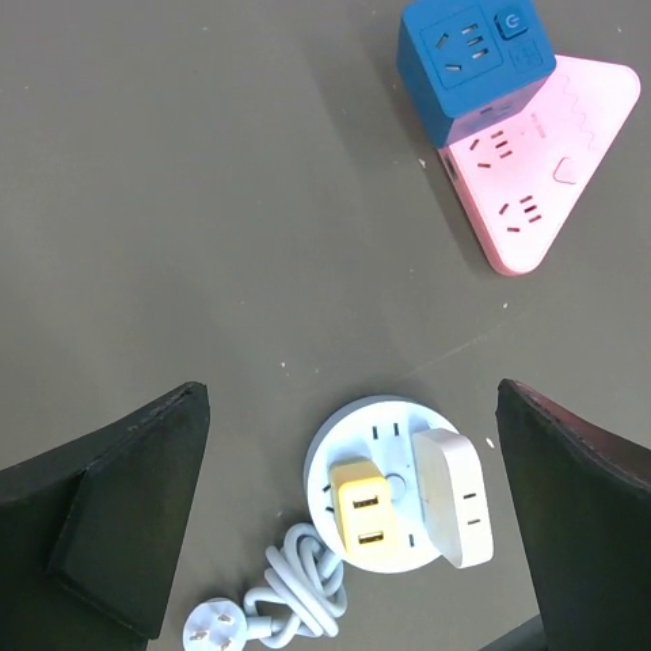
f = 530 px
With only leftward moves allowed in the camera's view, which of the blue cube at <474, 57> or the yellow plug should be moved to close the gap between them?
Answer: The blue cube.
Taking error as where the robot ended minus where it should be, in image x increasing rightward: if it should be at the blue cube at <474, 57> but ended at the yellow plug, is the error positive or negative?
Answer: Negative.
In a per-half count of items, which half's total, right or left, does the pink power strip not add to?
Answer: Left.
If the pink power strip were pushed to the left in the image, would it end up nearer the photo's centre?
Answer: Yes.
